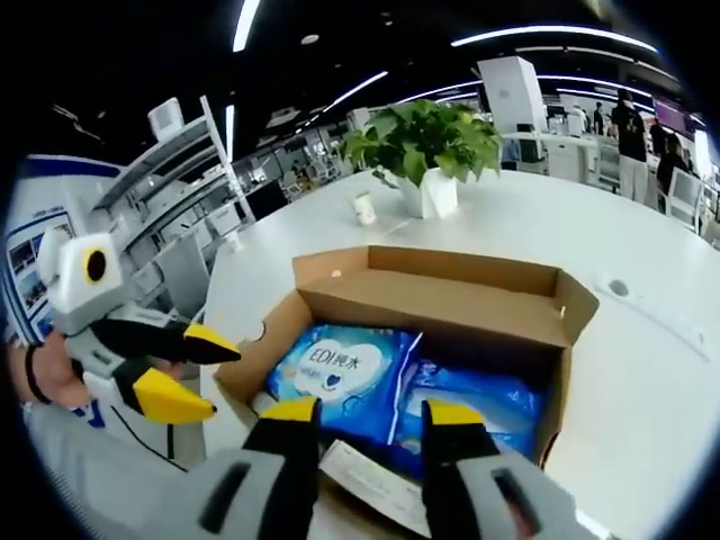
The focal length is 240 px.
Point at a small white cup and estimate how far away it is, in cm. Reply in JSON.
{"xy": [361, 203], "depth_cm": 60.9}
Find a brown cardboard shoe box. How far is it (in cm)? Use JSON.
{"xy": [498, 315], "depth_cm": 18.2}
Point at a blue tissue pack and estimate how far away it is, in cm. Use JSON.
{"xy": [349, 366], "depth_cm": 21.0}
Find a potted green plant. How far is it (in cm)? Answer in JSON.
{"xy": [423, 145], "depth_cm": 41.4}
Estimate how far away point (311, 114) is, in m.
4.57
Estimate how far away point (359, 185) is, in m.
1.21
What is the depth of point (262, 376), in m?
0.25
